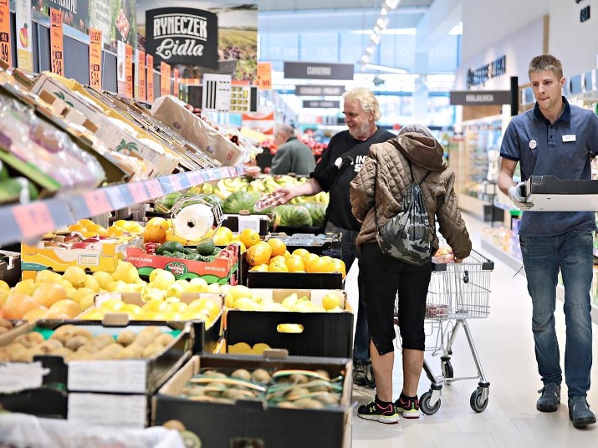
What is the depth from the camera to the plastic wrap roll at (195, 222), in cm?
425.0
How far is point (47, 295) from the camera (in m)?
2.90
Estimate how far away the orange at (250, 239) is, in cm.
473.0
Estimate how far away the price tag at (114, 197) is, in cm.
189.0
